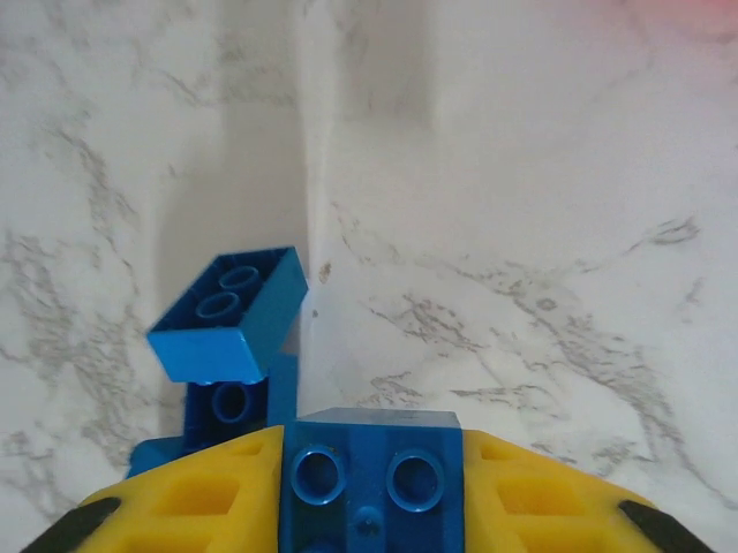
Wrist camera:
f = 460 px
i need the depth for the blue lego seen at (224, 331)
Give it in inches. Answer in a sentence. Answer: Measured from the camera, the blue lego seen at (224, 331) is 4.8 in away.
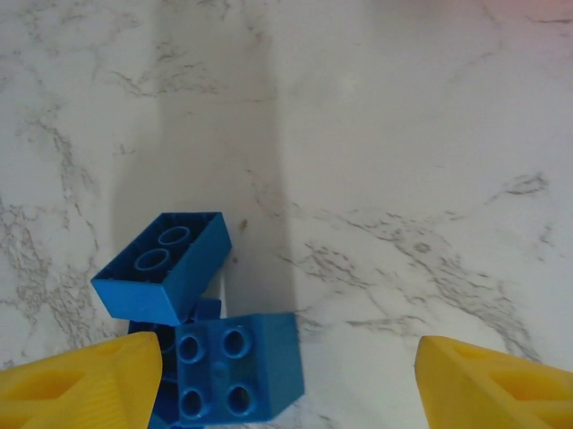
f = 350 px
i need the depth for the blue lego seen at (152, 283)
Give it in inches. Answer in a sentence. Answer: Measured from the camera, the blue lego seen at (152, 283) is 4.6 in away.
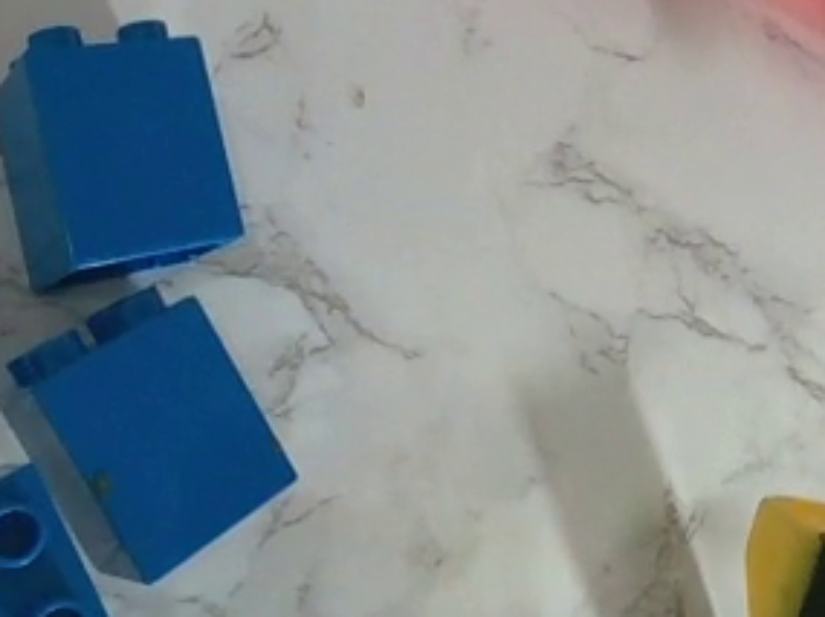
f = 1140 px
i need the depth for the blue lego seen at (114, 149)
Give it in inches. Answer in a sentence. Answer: Measured from the camera, the blue lego seen at (114, 149) is 7.7 in away.
